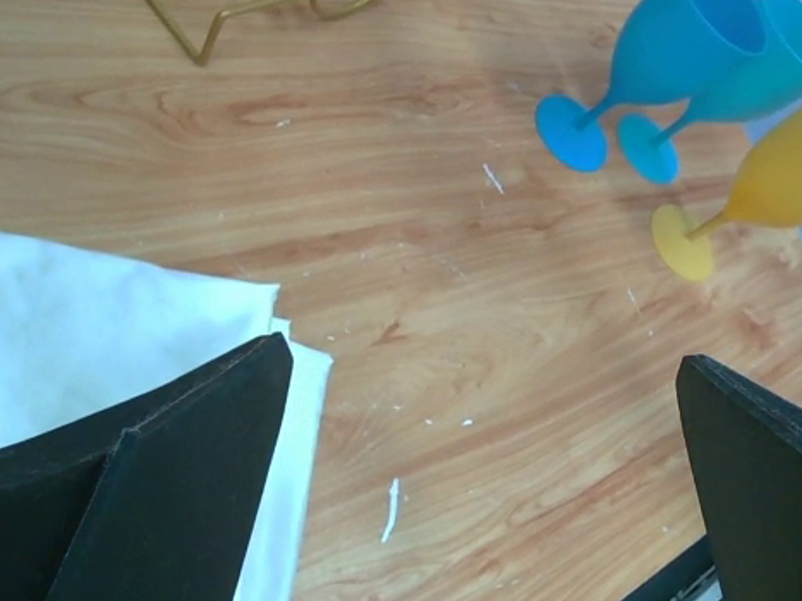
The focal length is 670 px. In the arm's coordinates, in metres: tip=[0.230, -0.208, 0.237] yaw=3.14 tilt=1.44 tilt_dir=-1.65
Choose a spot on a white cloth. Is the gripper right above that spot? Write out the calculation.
White cloth: pixel (21, 308)
Going straight down, the gripper lands at: (240, 523)
Error right in the image ≈ -0.115 m
Error up in the image ≈ 0.073 m
Image right, in the arm's axes = (cos(yaw), sin(yaw)) = (cos(3.14), sin(3.14)) = (-1.000, 0.002)
Image up, in the arm's axes = (-sin(yaw), cos(yaw)) = (-0.002, -1.000)
Move = error right × image right + error up × image up = -0.115 × (-1.000, 0.002) + 0.073 × (-0.002, -1.000) = (0.115, -0.073) m
Target = tip + move = (0.230, -0.208) + (0.115, -0.073) = (0.345, -0.281) m
Distance to move = √(0.115² + (-0.073)²) = 0.136 m
Lined up (within 0.02 m)? 0.136 ≥ 0.02, so no
